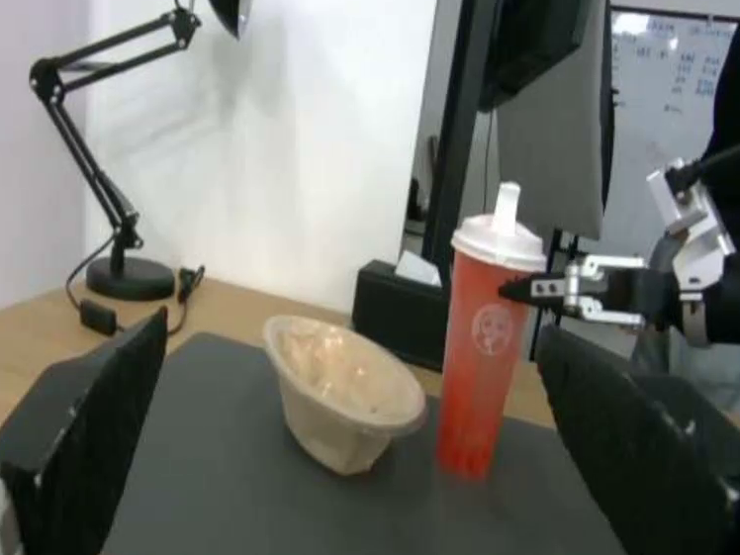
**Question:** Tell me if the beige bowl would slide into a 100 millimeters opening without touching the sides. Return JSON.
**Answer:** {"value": false}

